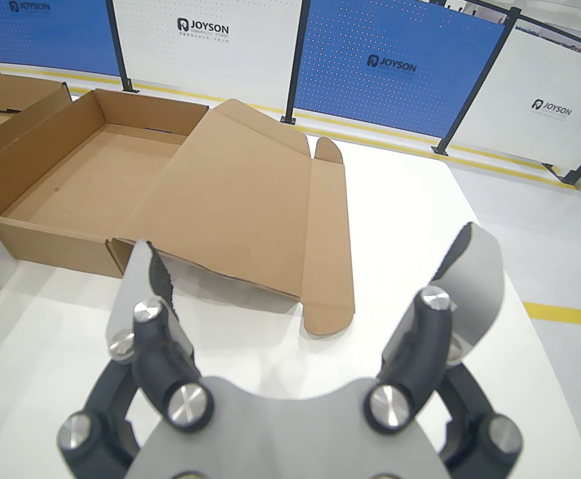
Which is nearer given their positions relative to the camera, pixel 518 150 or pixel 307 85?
pixel 307 85

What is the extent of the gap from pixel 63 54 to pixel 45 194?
2.99 meters

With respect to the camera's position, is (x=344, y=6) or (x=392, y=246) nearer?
(x=392, y=246)

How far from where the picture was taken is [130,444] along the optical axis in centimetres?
7.1

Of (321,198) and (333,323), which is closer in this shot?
(333,323)

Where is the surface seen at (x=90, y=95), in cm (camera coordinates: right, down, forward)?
(-35.4, -25.3, 44.1)

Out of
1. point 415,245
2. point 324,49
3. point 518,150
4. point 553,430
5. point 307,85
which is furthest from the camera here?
point 518,150

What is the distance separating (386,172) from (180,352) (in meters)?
0.53

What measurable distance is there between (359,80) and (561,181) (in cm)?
226.2

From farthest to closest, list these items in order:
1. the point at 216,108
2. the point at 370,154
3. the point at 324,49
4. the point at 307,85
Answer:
the point at 307,85
the point at 324,49
the point at 370,154
the point at 216,108

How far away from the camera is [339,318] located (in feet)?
0.97

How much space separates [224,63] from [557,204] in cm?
308.6

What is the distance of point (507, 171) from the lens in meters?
2.36

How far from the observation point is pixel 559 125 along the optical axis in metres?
2.13

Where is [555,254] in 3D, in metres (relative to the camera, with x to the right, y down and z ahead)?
(1.778, 0.105, 1.676)

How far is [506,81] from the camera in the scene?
6.444 feet

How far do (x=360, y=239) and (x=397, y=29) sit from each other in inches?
87.66

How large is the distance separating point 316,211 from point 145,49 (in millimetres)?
2650

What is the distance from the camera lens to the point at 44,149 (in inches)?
14.71

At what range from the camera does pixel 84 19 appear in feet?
6.43

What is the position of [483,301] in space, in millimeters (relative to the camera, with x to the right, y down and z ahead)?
(59, 19, 80)

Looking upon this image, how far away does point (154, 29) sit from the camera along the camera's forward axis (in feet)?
6.56

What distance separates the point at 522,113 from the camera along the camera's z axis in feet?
6.97
